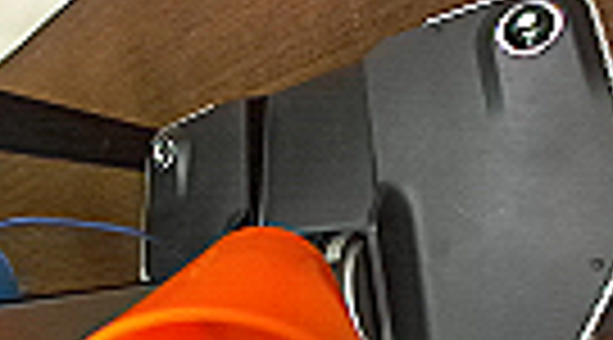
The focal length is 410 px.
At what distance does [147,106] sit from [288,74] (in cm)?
44.4

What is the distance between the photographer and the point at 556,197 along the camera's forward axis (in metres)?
0.389

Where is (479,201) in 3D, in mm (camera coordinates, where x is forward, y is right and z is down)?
(420, 173, 32)

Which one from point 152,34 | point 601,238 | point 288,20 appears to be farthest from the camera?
point 152,34

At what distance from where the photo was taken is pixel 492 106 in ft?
1.431

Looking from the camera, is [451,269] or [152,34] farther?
[152,34]

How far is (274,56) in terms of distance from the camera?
868mm

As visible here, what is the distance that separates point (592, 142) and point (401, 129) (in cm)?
17.7

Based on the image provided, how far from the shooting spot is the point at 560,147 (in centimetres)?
39.7

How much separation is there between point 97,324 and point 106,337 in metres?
0.186

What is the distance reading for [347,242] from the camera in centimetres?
40.6

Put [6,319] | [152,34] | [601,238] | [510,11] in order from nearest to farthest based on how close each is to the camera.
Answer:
[6,319] < [601,238] < [510,11] < [152,34]

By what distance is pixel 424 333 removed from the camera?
0.409m

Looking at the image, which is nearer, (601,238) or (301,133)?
(601,238)

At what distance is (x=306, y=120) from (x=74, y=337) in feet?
1.459

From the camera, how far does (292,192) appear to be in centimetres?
58.8

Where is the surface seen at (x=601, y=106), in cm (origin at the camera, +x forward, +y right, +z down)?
(38.6, 26.5, -5.7)

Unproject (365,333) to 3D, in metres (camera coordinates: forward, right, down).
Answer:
(0.390, 0.056, 0.157)

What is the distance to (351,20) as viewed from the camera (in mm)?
760

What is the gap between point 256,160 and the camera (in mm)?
619

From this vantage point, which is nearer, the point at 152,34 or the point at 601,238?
the point at 601,238

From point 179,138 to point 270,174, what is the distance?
0.615ft

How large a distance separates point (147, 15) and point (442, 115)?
87.6cm
